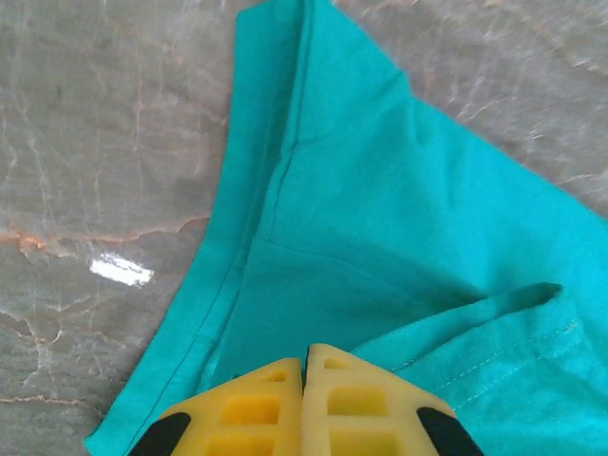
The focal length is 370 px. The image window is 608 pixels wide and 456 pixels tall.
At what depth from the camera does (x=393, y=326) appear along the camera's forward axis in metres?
0.15

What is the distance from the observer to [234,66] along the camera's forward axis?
0.449 ft

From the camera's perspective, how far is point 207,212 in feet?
0.49

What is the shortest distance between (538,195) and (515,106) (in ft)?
0.13

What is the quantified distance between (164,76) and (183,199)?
4.6 cm

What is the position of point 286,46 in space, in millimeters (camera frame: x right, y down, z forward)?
(-5, -67, 137)

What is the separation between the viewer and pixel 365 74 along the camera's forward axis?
0.14 metres

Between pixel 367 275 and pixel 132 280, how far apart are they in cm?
9.5

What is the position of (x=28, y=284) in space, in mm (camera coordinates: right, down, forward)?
(-107, 22, 146)

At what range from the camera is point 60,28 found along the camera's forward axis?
0.13 metres

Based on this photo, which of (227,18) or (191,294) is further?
(191,294)

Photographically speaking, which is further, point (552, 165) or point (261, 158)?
point (552, 165)

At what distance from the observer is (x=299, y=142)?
5.34 inches

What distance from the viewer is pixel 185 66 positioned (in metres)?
0.14

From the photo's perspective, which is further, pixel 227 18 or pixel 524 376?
pixel 524 376

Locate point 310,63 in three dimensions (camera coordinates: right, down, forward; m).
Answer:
(0.004, -0.061, 0.137)

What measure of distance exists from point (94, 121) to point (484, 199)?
0.15 metres

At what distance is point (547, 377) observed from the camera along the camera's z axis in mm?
170

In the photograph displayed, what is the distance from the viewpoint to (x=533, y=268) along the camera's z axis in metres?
0.16

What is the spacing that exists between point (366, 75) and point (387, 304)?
3.53 inches

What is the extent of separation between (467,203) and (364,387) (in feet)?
0.35
